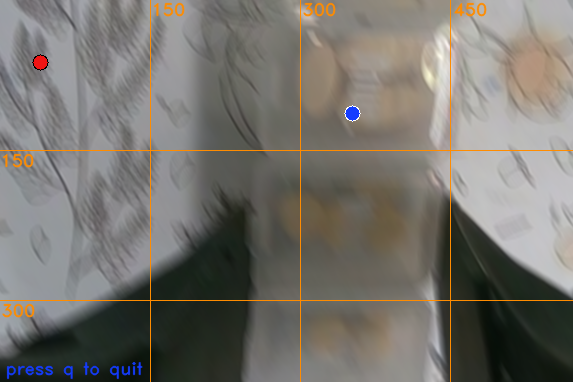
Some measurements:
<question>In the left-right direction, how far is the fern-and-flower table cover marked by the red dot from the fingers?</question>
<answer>Left: 67 mm</answer>
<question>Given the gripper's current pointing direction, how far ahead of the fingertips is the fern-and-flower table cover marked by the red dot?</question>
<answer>21 mm</answer>
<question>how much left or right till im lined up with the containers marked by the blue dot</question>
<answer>Right: 1 mm</answer>
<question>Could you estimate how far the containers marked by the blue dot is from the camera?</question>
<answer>134 mm</answer>
